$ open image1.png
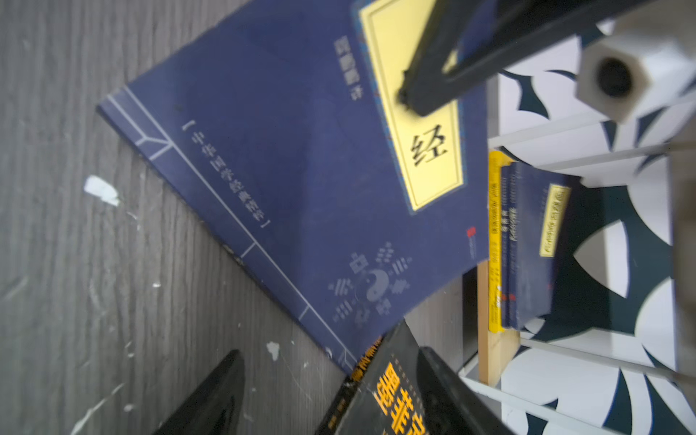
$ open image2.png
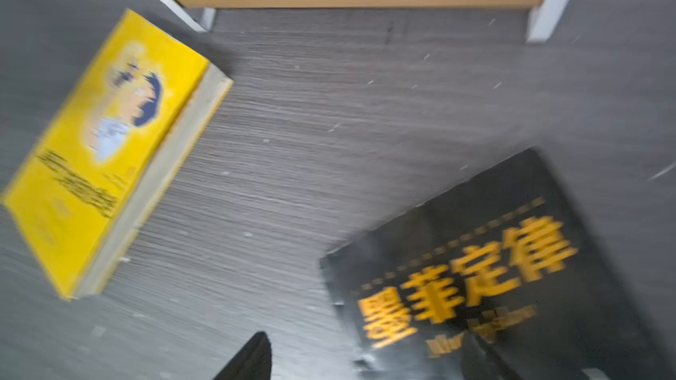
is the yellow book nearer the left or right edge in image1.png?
right
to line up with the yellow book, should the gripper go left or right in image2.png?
left
